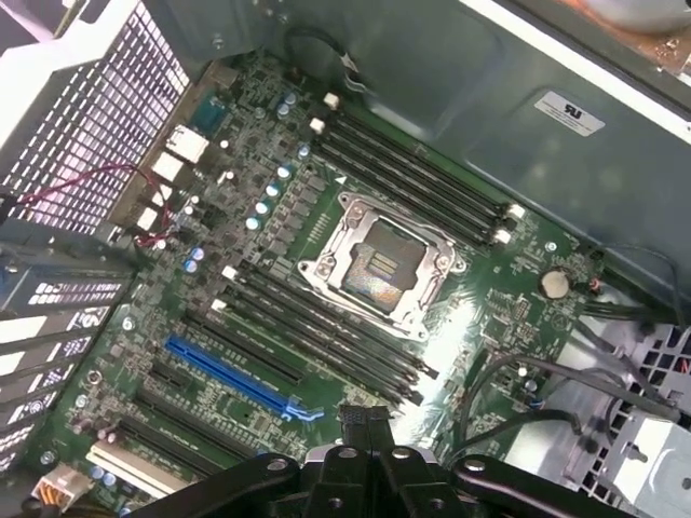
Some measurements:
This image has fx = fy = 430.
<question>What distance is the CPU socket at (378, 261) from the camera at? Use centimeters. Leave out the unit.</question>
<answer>29.8</answer>
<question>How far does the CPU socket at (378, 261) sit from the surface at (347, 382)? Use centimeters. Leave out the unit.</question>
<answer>8.6</answer>
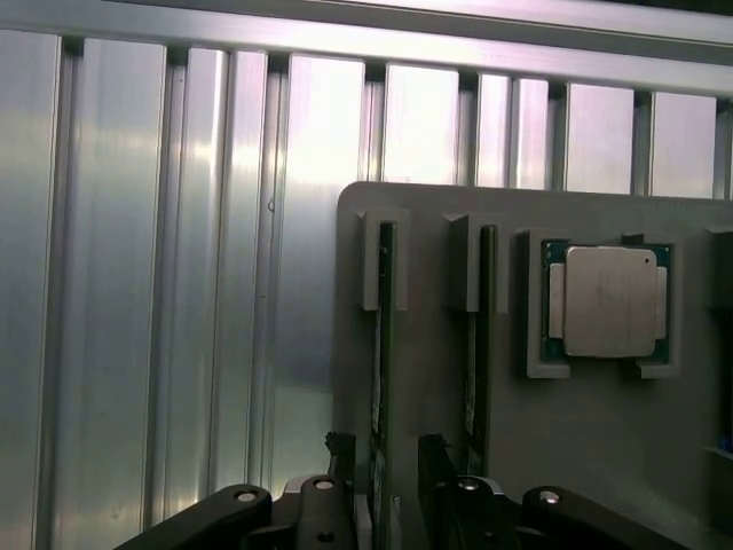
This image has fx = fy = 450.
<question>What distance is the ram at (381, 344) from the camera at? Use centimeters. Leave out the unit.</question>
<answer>16.4</answer>
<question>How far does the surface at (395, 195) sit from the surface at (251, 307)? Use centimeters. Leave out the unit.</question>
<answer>7.3</answer>
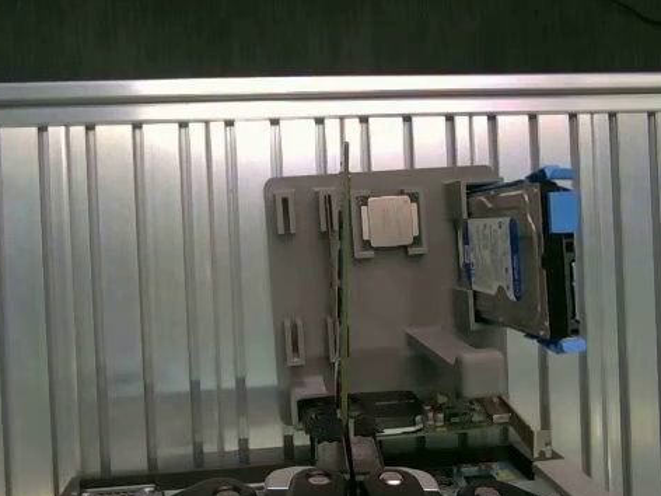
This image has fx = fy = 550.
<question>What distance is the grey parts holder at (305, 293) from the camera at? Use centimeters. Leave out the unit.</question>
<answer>48.2</answer>
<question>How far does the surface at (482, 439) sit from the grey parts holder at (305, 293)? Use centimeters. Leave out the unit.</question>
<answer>21.0</answer>
